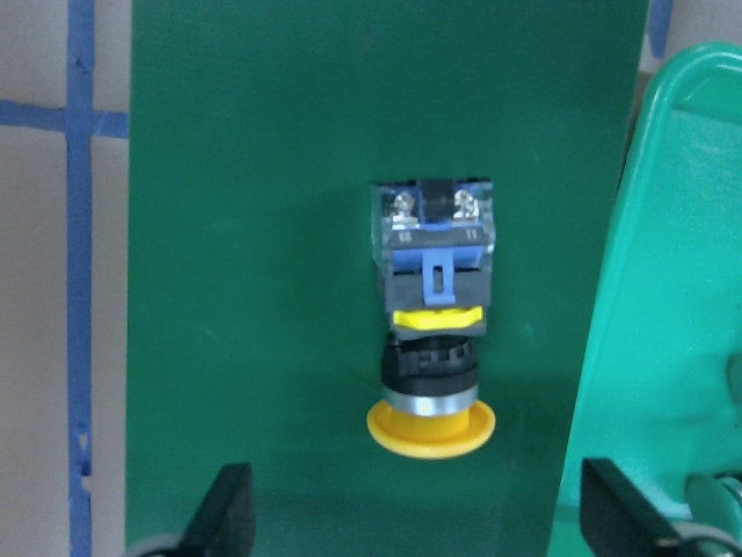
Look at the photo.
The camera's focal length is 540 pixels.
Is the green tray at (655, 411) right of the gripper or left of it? right
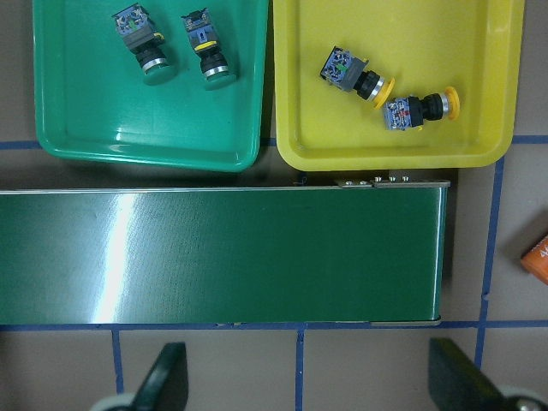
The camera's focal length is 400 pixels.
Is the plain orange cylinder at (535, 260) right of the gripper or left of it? right
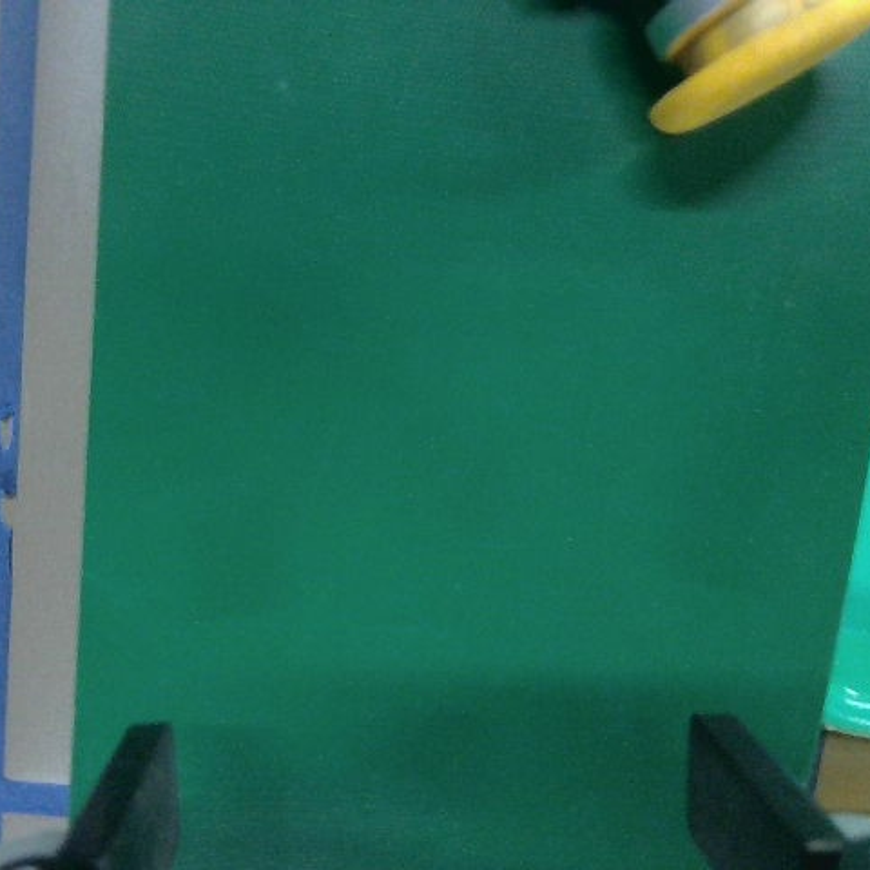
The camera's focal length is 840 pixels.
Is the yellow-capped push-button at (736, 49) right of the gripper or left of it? right
